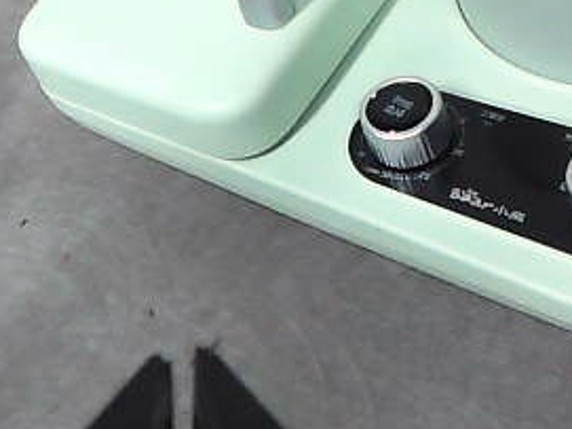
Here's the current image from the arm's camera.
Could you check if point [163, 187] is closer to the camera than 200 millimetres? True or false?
False
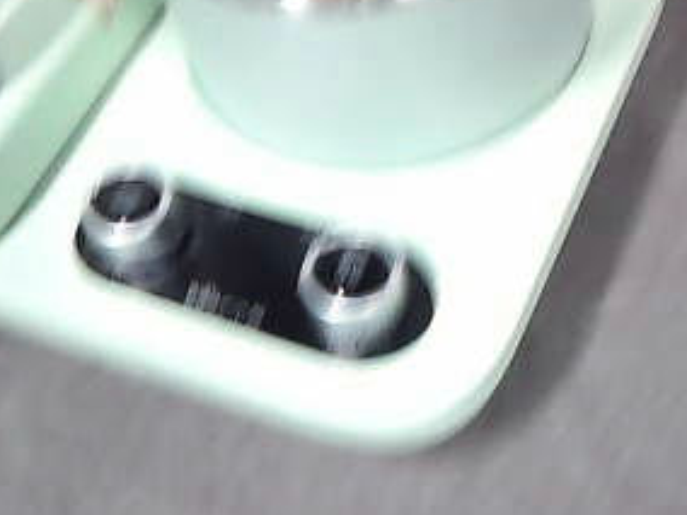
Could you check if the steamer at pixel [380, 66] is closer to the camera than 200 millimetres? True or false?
False
